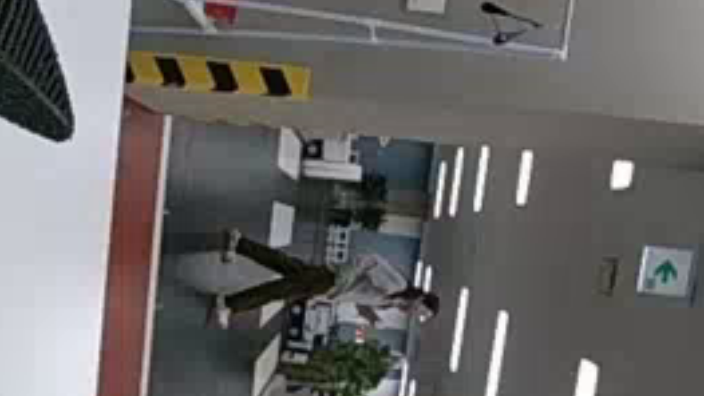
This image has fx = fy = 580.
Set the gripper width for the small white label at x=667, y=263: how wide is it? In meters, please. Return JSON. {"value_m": 0.23}
